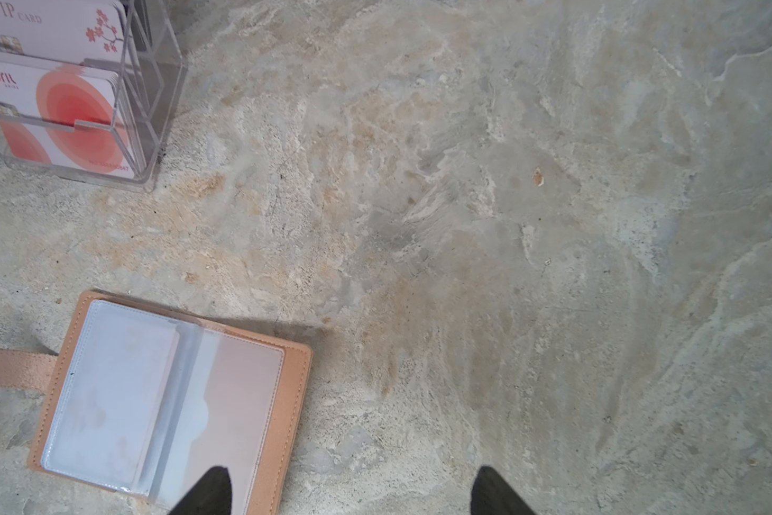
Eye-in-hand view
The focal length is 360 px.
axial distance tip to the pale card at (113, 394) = 10 cm
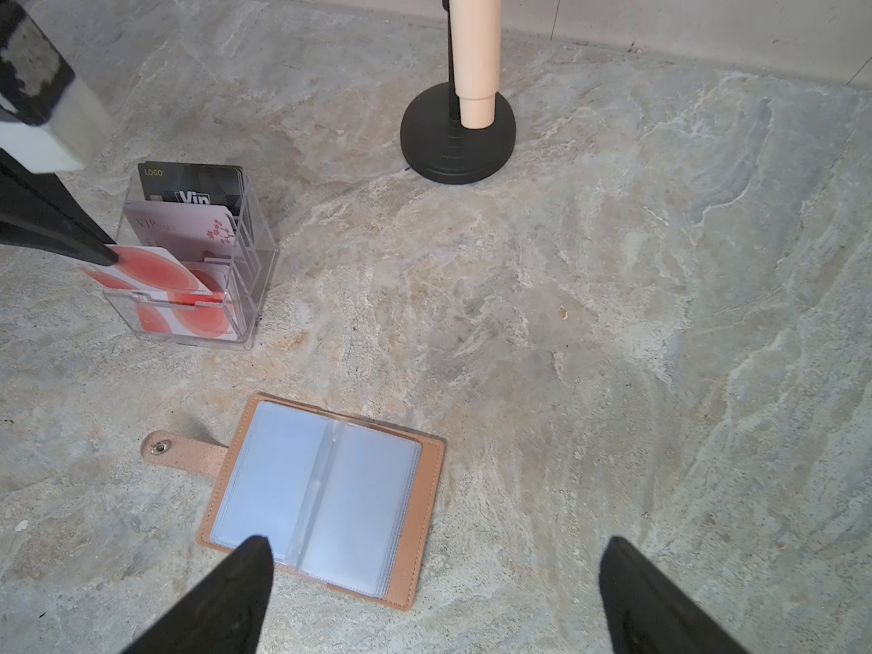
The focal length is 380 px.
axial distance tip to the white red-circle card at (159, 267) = 19 cm
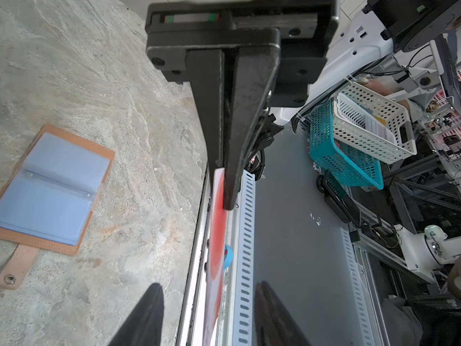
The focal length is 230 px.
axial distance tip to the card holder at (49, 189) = 20 cm
